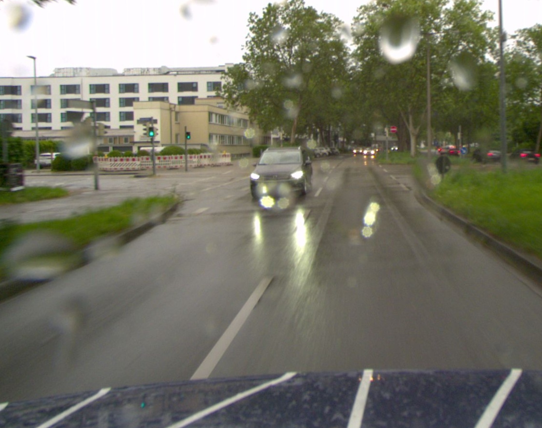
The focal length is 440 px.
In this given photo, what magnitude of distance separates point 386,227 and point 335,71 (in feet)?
127

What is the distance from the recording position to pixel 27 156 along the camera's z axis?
822 inches

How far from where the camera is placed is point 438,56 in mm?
40945

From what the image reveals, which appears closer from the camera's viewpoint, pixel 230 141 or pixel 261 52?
pixel 261 52

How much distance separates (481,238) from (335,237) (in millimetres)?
2687

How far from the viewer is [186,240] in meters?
9.39

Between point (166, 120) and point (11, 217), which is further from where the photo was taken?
point (166, 120)

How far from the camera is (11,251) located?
26.0ft

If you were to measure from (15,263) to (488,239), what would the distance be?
22.8 feet

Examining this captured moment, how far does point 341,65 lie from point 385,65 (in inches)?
204

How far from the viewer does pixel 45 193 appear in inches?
687

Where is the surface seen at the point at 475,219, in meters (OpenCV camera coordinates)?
(3.85, 0.15, 7.69)

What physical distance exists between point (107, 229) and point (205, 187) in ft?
37.2

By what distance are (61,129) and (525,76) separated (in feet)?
259

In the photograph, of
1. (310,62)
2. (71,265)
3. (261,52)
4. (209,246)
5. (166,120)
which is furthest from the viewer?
(166,120)

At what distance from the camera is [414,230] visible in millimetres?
8878

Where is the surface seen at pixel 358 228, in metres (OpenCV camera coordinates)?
(2.02, 0.34, 9.73)

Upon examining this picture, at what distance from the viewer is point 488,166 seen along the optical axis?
34.4m

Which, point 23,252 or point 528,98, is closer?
point 23,252

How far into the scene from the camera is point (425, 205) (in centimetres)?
1149

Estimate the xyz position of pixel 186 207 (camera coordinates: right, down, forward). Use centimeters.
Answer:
(-246, -28, 1503)

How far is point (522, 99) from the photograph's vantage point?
125 feet

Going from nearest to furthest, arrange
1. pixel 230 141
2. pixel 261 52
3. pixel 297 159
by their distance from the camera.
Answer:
pixel 297 159 → pixel 261 52 → pixel 230 141
